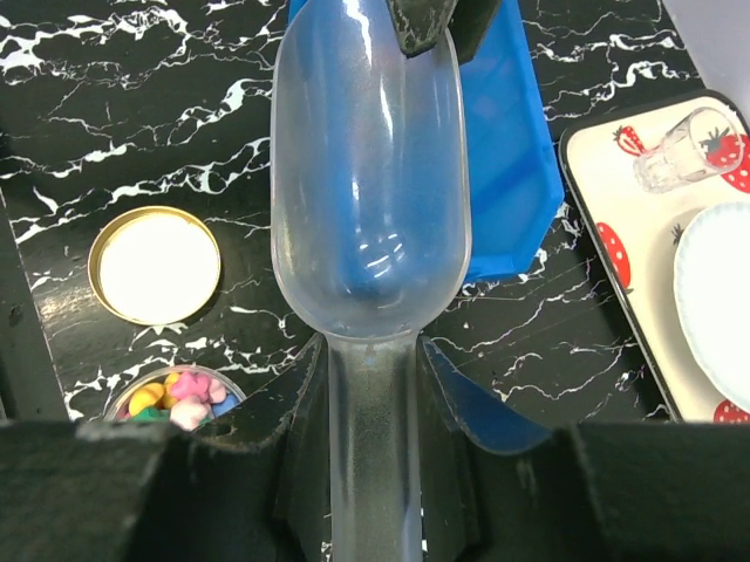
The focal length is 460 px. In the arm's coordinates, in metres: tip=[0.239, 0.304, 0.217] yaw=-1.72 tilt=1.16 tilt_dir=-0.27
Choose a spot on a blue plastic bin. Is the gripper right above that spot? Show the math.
Blue plastic bin: at (513, 175)
Spot straight below the gripper: (374, 345)
Gap right in the picture ≈ 0.134 m
Gap up in the picture ≈ 0.145 m
Picture right, in the arm's axes = (cos(yaw), sin(yaw)) = (cos(-1.72), sin(-1.72)) = (-0.149, -0.989)
Picture up, in the arm's axes = (-sin(yaw), cos(yaw)) = (0.989, -0.149)
Move = gap right × picture right + gap up × picture up = 0.134 × (-0.149, -0.989) + 0.145 × (0.989, -0.149) = (0.123, -0.154) m
Goal = tip + move = (0.239, 0.304) + (0.123, -0.154) = (0.362, 0.150) m
Length of the move = √(0.123² + (-0.154)²) = 0.197 m
Lined up (within 0.02 m)? 0.197 ≥ 0.02, so no
